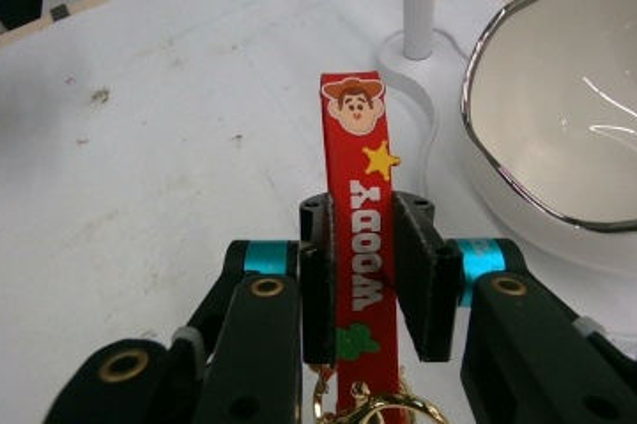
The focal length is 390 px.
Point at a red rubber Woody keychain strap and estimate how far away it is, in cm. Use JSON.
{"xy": [361, 161], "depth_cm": 10.8}
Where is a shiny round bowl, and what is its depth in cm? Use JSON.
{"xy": [581, 90], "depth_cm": 19.4}
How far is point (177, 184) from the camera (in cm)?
26.5
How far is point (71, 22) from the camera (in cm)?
43.1
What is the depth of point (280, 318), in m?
0.06
